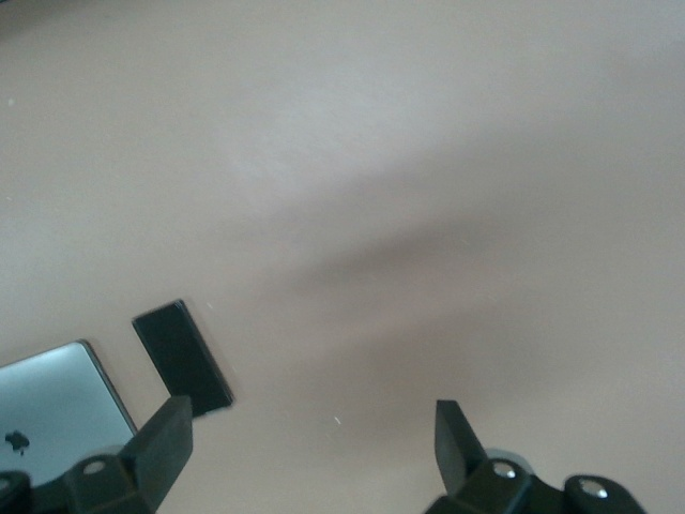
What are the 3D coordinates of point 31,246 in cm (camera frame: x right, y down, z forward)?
(-39.0, -1.5, 51.0)

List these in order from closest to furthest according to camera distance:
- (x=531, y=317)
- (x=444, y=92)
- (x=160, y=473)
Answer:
1. (x=160, y=473)
2. (x=444, y=92)
3. (x=531, y=317)

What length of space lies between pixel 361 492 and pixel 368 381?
0.560ft

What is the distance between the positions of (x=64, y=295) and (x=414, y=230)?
448 mm

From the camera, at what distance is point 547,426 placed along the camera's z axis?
0.536 metres

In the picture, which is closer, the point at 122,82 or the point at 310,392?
the point at 122,82

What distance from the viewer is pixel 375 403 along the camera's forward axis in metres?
0.539

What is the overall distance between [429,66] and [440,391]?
38.9 cm

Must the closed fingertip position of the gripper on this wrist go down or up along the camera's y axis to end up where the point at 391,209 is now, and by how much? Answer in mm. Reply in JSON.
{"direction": "up", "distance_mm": 117}

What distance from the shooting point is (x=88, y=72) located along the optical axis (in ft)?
1.514

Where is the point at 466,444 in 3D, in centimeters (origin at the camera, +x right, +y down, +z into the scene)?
(3.4, 5.3, 11.7)

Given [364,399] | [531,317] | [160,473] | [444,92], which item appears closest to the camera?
[160,473]

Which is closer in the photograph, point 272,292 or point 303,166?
point 303,166

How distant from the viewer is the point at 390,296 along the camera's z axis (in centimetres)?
50.6

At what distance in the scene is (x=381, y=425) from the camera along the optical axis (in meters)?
0.546

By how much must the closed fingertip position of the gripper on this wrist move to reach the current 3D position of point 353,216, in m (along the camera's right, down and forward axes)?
(0.021, -0.109, 0.323)

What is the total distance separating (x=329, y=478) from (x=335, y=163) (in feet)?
1.387

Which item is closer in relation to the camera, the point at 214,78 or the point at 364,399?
the point at 214,78

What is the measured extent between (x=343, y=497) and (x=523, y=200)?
0.462 metres

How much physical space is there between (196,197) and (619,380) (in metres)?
0.570

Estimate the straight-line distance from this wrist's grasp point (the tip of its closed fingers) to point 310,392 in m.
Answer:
0.394

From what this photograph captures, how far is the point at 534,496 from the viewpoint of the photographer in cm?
9.9

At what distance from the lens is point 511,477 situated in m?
0.101

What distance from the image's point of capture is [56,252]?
1.675 ft

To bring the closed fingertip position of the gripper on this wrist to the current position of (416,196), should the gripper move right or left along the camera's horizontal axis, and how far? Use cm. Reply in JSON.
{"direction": "right", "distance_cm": 9.3}

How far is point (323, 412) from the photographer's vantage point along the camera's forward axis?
54.6cm

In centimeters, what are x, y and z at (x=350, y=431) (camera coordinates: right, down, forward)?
(0.7, 23.0, 55.0)
